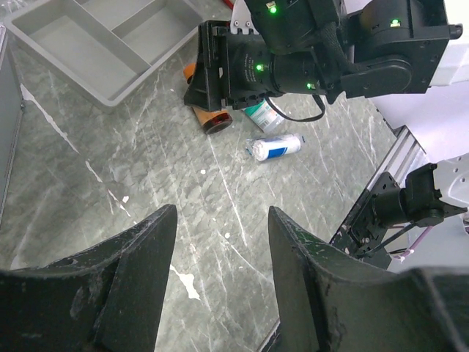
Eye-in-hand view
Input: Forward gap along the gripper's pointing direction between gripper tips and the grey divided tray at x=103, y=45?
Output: The grey divided tray at x=103, y=45 lies ahead of the gripper tips, along the gripper axis, by 30.4 cm.
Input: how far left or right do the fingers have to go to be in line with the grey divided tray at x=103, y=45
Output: With respect to the gripper tips, the lateral displacement of the grey divided tray at x=103, y=45 is 18.3 cm left.
